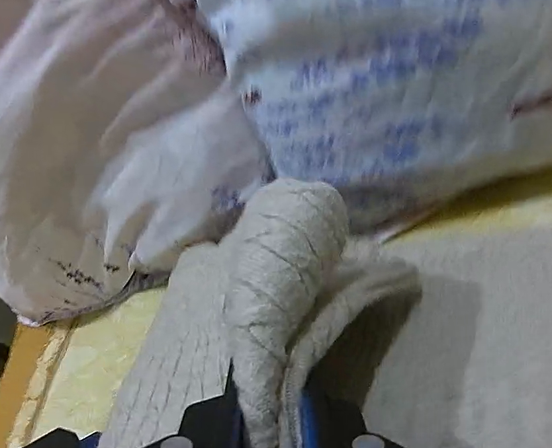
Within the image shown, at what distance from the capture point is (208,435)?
83 mm

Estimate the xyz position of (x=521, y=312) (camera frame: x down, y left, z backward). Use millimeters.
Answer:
(33, -98, -139)

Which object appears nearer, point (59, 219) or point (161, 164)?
point (161, 164)

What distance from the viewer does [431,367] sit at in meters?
0.145

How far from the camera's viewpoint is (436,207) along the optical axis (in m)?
0.218

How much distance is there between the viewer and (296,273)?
119mm

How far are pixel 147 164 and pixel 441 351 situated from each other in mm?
227

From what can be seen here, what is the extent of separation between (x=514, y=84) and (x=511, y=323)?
101 millimetres

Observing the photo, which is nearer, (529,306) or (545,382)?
(545,382)

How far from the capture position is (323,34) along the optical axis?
0.173m

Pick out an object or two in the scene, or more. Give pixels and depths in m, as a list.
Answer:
- sweater (275, 260): 0.121 m

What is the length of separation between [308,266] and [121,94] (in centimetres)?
20.7

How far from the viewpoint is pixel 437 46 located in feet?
0.504

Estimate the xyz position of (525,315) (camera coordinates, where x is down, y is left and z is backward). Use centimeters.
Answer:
(3.4, -9.9, -13.7)

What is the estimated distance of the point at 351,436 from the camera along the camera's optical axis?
0.079 metres

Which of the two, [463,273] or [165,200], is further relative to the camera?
[165,200]

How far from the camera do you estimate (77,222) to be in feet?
1.083

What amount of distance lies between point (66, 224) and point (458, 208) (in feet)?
1.023
